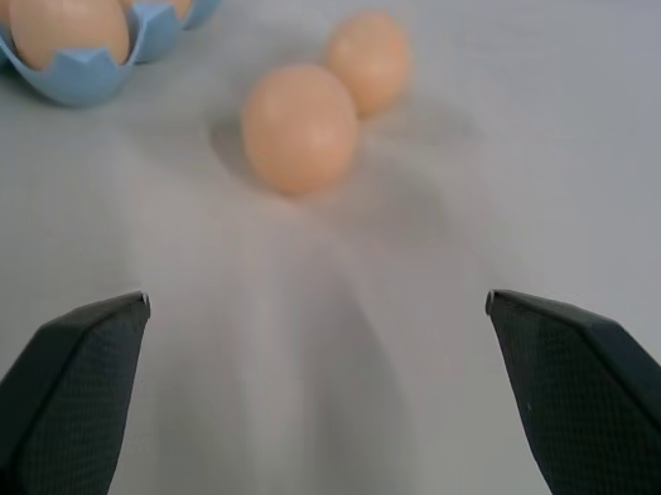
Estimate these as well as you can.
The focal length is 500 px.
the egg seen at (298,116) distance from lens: 6.7 inches
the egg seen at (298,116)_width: 1.7 inches
